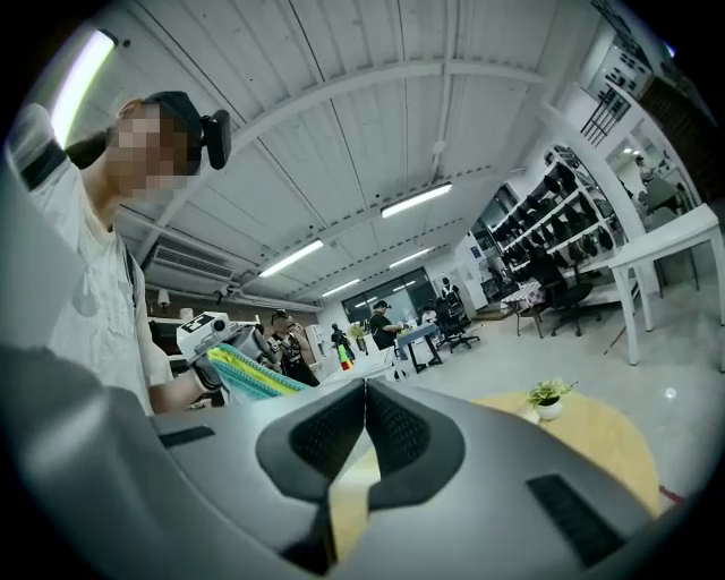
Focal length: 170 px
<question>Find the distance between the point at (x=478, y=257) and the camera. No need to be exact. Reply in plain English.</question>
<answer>About 4.5 meters from the camera.</answer>
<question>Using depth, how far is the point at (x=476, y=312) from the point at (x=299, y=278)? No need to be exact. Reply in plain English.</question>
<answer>I'd say 5.0 meters.</answer>
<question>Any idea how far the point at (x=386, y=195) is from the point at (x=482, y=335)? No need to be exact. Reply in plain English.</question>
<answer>That's roughly 3.4 meters.</answer>
